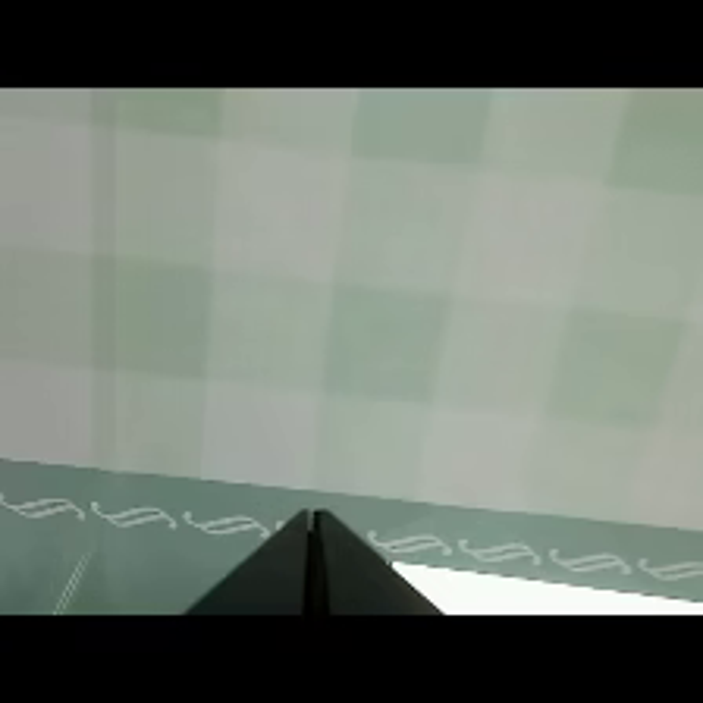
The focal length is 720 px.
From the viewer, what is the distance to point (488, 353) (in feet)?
0.877

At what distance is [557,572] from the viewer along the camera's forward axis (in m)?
0.308

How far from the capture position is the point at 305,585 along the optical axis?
169 millimetres

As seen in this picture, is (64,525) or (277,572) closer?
(277,572)

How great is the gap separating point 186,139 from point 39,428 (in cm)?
12.3

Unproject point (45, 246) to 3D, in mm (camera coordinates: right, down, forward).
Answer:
(-89, -50, 248)

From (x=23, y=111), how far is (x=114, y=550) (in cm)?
17.2

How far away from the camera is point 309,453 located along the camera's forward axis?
284 mm

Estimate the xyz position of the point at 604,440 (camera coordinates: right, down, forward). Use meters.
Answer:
(0.117, 0.020, 0.283)

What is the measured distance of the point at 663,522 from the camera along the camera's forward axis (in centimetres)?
29.8

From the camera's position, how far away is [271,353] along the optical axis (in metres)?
0.266

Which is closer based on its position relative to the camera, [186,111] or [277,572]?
[277,572]

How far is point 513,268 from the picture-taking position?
0.833 feet

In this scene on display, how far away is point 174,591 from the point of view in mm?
310

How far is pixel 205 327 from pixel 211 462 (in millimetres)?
57

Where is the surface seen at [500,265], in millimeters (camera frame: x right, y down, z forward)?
(69, -44, 253)

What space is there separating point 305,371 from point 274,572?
0.128 meters

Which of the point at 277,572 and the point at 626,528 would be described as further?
the point at 626,528

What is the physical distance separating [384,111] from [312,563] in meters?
0.145

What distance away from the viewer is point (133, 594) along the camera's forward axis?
0.310 meters

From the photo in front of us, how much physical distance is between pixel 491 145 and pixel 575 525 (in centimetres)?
15.9
